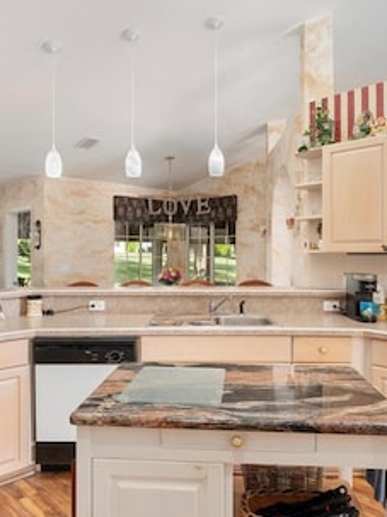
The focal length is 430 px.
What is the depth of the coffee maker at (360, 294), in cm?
285.0
